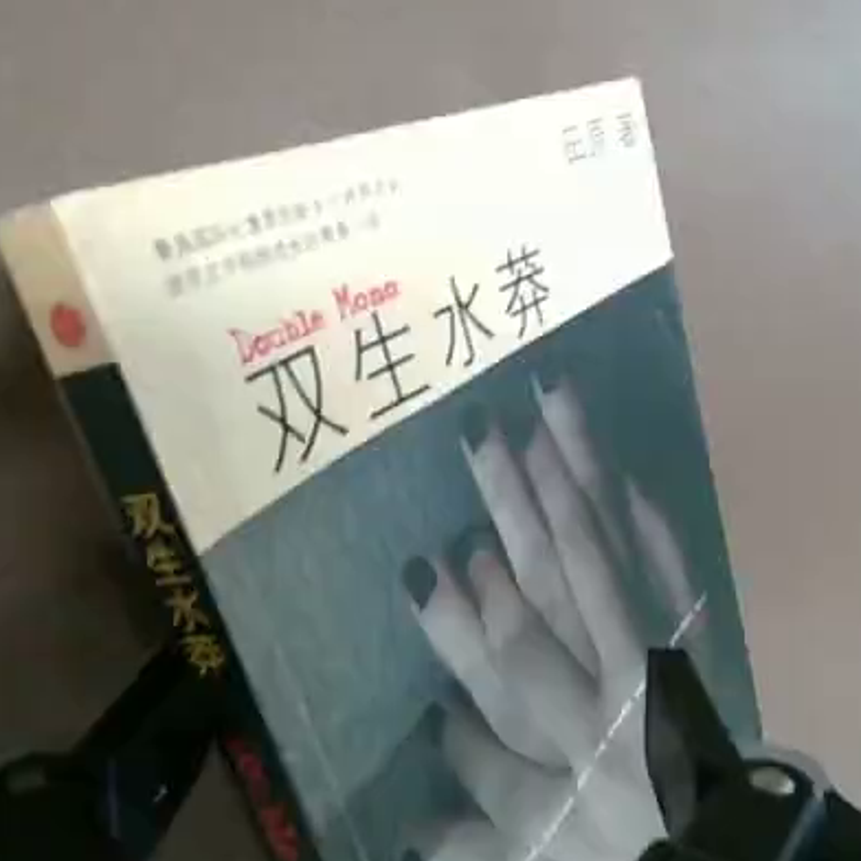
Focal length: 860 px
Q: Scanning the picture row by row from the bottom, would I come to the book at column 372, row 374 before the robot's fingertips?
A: no
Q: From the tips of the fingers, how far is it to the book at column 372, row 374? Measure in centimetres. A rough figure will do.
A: about 6 centimetres
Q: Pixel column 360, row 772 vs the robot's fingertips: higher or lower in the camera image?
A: lower
